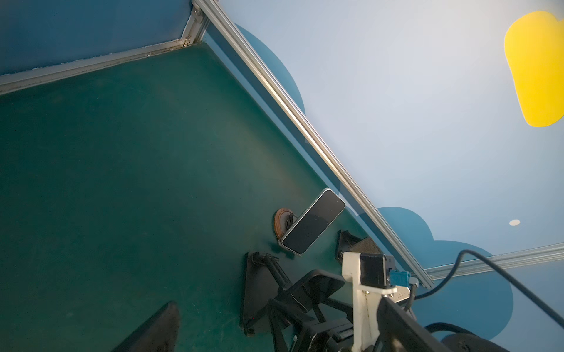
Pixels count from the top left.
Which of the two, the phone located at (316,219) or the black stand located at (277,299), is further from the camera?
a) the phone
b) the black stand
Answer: a) the phone
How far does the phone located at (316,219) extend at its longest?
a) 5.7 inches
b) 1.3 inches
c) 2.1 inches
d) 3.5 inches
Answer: a) 5.7 inches
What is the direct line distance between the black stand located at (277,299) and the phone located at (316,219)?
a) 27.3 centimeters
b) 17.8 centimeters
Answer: b) 17.8 centimeters
